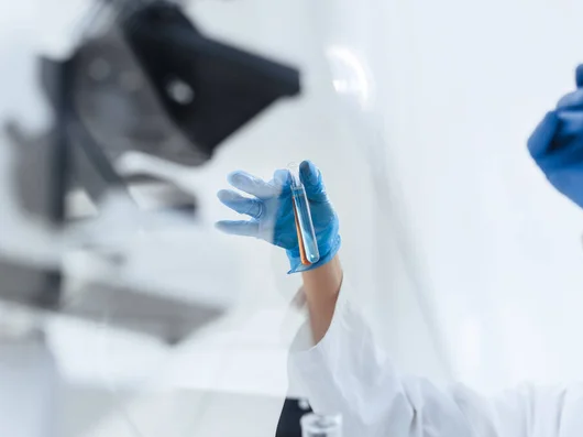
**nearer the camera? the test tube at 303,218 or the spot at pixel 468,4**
test tube at 303,218

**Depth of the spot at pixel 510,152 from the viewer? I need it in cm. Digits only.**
105.4

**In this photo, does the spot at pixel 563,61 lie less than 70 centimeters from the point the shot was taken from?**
No

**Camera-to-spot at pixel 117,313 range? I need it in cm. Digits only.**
109.2

